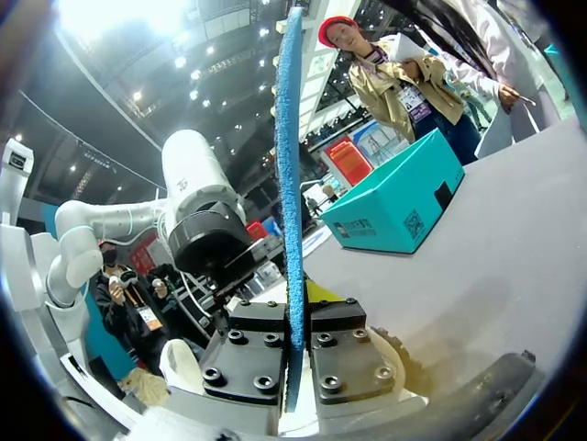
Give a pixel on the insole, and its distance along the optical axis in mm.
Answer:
(293,165), 69 mm

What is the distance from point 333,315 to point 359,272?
0.37m

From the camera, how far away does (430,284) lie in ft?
0.67

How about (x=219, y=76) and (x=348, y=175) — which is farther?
(x=348, y=175)

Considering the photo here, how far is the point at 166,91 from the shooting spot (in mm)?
3725

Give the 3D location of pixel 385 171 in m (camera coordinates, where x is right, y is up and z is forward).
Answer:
(0.322, 0.147, 0.651)

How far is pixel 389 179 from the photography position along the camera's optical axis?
1.020 ft

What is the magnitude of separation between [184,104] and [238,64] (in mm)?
1999

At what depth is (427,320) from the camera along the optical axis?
158mm

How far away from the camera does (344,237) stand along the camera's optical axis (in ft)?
1.88

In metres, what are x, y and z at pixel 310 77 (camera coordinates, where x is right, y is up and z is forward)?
(0.494, 5.188, 6.255)

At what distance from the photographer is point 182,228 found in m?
0.15

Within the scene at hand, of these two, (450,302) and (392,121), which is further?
(392,121)

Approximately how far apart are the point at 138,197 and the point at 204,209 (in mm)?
7932

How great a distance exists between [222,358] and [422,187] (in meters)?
0.40

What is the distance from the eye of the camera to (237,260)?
203mm

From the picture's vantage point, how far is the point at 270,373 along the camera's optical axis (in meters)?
0.05

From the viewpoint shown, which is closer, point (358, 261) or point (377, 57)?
point (358, 261)
